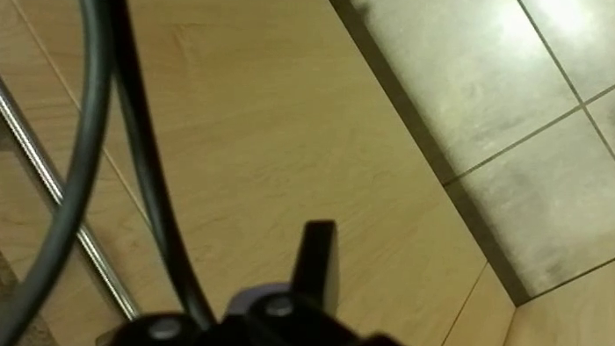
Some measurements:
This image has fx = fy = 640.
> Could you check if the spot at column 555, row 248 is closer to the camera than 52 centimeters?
Nope.
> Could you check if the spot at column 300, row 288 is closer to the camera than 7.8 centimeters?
Nope.
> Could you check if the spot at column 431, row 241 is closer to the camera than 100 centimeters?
Yep.
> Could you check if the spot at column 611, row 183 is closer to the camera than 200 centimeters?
Yep.
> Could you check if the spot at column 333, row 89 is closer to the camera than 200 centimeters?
Yep.
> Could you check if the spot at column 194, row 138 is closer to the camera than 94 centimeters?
Yep.
